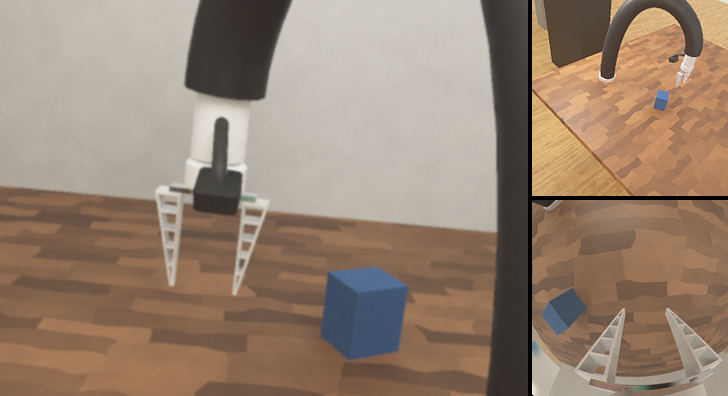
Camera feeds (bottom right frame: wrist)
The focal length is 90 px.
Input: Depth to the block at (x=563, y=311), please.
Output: Estimated at 12.4 cm.
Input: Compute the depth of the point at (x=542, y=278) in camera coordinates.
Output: Looks like 16.4 cm.
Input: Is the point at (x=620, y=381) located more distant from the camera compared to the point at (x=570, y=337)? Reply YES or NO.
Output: YES
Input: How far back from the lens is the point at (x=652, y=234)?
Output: The point at (x=652, y=234) sits about 12.6 cm away.
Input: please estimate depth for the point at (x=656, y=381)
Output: 33.5 cm or so.
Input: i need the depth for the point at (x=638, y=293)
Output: 16.9 cm.
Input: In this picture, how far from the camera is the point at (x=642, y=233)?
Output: Around 12.6 cm.
